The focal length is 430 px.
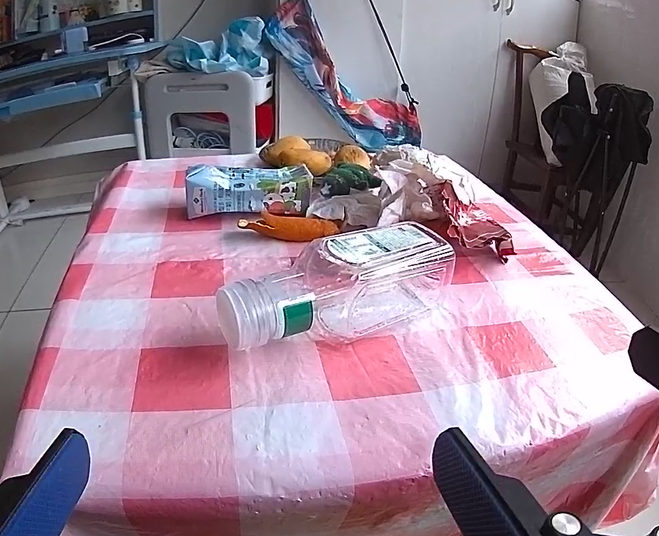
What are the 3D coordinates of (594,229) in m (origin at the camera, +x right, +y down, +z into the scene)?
(0.938, -0.157, 1.290)

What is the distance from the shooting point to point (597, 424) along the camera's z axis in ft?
0.78

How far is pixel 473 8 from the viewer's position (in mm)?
1253

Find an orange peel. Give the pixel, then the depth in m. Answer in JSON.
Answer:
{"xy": [289, 227], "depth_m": 0.386}

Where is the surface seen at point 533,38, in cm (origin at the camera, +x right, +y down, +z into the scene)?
(81.6, -88.9, 134.0)

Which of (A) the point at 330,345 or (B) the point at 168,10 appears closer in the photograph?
(A) the point at 330,345

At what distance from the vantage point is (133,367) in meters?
0.24

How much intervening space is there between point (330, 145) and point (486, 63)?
114.6cm

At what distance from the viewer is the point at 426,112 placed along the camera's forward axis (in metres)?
1.43

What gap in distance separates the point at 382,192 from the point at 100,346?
28.0cm

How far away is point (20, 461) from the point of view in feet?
0.53

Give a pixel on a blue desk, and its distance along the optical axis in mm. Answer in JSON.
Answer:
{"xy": [33, 92], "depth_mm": 835}

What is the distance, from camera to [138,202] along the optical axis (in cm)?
43.4

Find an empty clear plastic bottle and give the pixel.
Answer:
(334, 293)

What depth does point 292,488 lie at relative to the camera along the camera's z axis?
184mm

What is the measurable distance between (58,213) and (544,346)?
5.164 feet

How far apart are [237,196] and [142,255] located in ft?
0.35

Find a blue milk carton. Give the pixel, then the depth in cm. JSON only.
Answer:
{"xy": [248, 190], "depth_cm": 40.1}

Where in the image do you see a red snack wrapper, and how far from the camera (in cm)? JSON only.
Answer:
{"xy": [480, 227], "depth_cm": 40.3}

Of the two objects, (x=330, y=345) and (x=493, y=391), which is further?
(x=330, y=345)

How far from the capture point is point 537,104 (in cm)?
135.3

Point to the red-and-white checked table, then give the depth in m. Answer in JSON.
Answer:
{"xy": [248, 431], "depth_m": 0.209}
